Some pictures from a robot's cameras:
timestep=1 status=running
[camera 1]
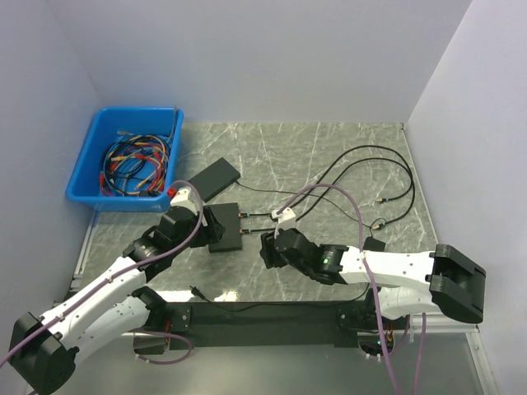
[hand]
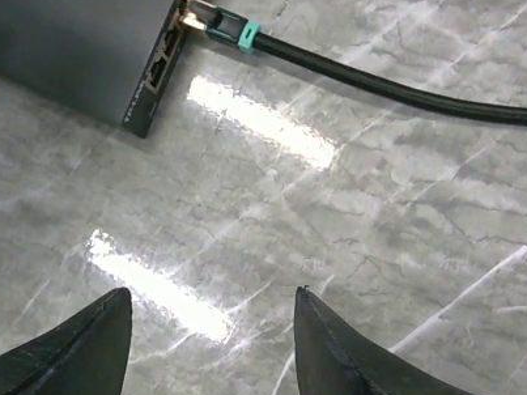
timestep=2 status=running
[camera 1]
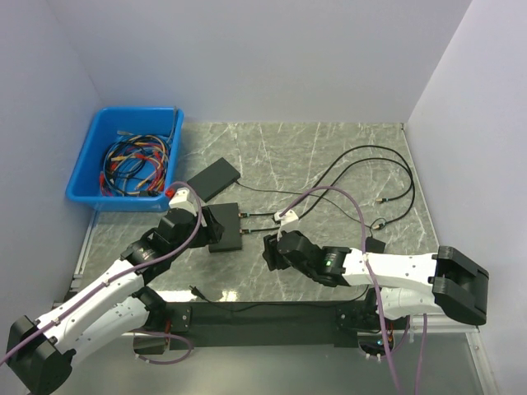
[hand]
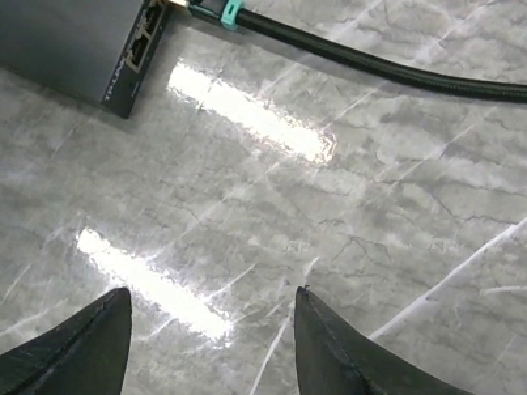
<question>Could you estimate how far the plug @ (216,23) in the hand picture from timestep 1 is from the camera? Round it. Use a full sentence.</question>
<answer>The picture puts the plug @ (216,23) in the hand picture from timestep 1 at a depth of 22 centimeters.</answer>
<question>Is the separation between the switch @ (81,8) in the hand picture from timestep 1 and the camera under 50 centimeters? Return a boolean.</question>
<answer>true</answer>
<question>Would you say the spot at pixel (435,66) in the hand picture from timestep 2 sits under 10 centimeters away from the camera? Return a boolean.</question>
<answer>false</answer>
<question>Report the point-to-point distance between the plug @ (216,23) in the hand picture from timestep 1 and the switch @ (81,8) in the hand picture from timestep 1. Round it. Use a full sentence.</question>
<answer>As the crow flies, the plug @ (216,23) in the hand picture from timestep 1 to the switch @ (81,8) in the hand picture from timestep 1 is 6 centimeters.</answer>
